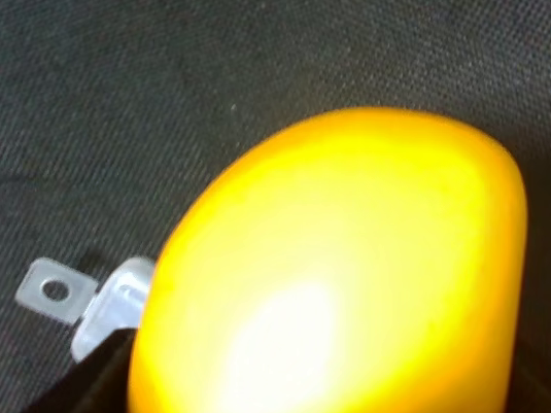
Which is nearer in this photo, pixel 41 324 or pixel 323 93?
pixel 323 93

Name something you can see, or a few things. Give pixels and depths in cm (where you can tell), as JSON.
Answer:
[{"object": "white bar", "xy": [111, 306], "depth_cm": 19.3}, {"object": "yellow-orange mango", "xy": [338, 291]}]

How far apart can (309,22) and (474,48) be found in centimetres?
4.7

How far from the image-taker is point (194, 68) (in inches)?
7.27

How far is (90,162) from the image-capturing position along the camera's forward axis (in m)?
0.19

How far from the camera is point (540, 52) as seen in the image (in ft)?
0.57

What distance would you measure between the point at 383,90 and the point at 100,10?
0.09 metres

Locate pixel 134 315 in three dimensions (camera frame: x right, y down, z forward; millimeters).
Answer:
(-43, 33, 193)

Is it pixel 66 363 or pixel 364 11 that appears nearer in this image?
pixel 364 11

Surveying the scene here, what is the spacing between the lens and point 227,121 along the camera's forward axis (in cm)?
18.7

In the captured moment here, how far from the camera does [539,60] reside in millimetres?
175

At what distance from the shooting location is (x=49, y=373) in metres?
0.21

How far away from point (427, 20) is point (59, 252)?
0.13m

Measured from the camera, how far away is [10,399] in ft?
0.71

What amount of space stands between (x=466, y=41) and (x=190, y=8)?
7.9 centimetres

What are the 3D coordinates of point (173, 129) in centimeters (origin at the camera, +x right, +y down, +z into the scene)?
(-3.1, -2.3, 18.9)

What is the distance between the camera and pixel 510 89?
177mm
